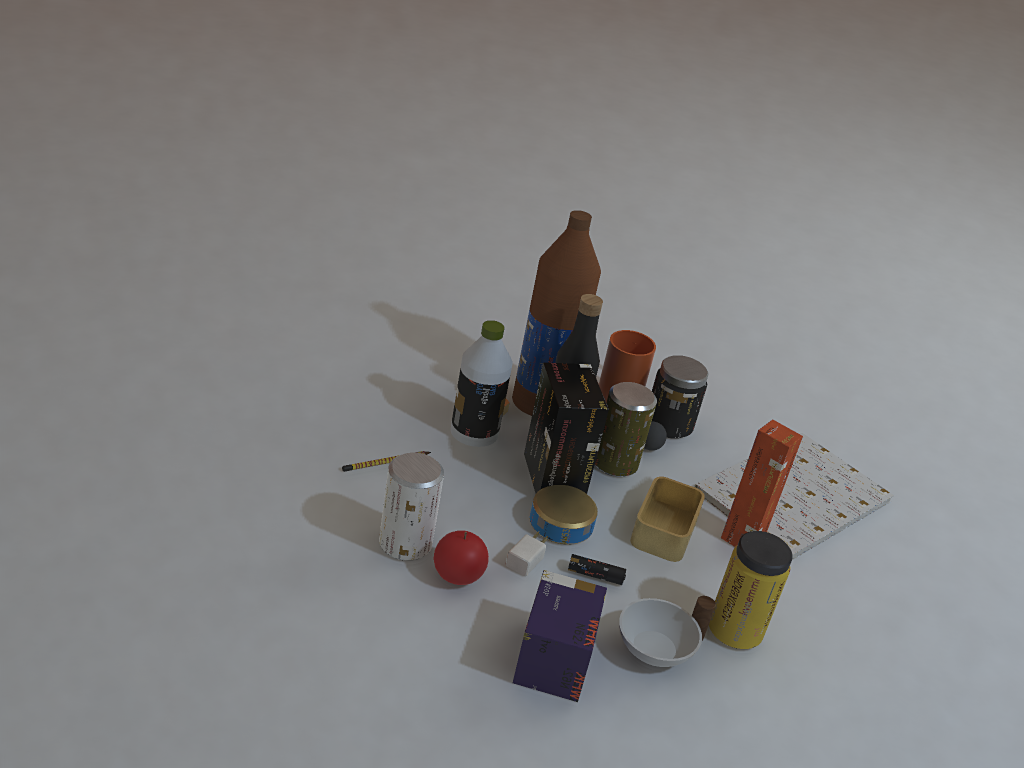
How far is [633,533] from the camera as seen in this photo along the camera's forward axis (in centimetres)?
150.0

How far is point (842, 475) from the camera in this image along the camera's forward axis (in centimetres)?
169.1

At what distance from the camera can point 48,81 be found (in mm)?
2425

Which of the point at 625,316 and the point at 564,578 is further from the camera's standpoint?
the point at 625,316

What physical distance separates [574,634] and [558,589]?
0.222ft

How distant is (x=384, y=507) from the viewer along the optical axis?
1.390m

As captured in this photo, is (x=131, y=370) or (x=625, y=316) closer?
(x=131, y=370)

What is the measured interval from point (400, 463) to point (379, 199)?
3.169ft

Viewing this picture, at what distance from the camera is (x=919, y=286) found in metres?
2.289

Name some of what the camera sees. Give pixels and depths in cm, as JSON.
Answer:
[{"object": "box", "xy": [565, 426], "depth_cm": 148.1}, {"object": "tray", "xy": [667, 519], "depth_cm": 155.6}]

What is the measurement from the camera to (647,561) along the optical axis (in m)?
1.484

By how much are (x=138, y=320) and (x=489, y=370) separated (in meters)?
0.571

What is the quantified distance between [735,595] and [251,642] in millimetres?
549

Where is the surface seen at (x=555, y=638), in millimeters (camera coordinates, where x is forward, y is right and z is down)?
(1235, 46, 271)

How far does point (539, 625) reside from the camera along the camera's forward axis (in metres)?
1.247

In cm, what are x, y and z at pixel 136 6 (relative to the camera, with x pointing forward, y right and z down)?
(289.1, -93.6, -94.1)

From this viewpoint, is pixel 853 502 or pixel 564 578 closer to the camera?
pixel 564 578

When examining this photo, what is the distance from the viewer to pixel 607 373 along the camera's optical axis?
171.8cm
